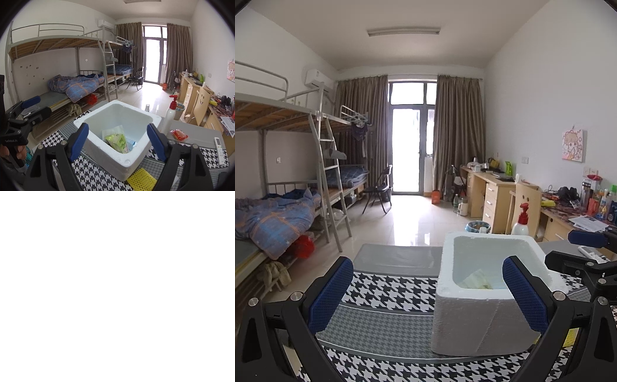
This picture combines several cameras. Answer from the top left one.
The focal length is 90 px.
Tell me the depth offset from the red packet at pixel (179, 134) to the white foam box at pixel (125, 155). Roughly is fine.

-0.2 m

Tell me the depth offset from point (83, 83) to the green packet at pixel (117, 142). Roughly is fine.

-1.3 m

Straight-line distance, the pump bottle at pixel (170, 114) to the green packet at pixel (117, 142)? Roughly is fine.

0.2 m

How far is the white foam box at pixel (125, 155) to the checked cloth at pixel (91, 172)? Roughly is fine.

0.2 m

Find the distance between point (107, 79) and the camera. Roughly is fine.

1.9 m

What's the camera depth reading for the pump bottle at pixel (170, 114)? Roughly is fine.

0.3 m

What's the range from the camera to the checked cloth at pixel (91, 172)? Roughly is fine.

0.2 m

